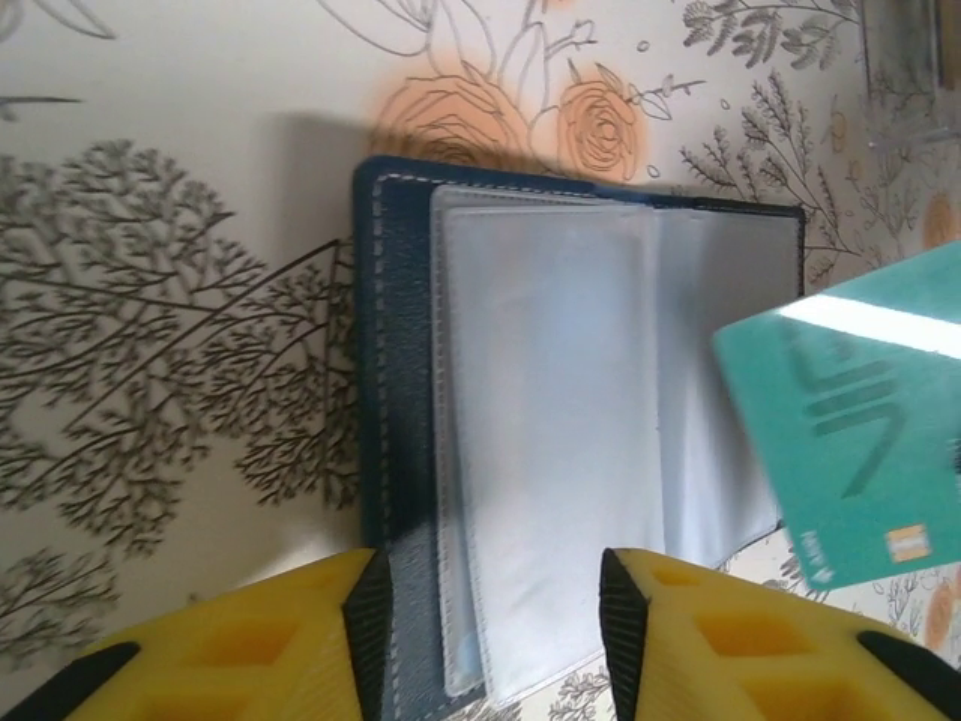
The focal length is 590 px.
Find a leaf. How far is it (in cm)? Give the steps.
Pixel: (526, 63)
Edges: (524, 32), (524, 114)
Size in the image = 114 - 32 = 82 px
Real size ≈ 1.7 cm
Distance from the camera = focal length · real size / size in the image = 590 · 1.7 / 82 = 12.2 cm
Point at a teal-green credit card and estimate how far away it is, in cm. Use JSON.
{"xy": [843, 376], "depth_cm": 13.4}
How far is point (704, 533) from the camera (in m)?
0.167
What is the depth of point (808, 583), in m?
0.156
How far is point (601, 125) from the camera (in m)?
0.137
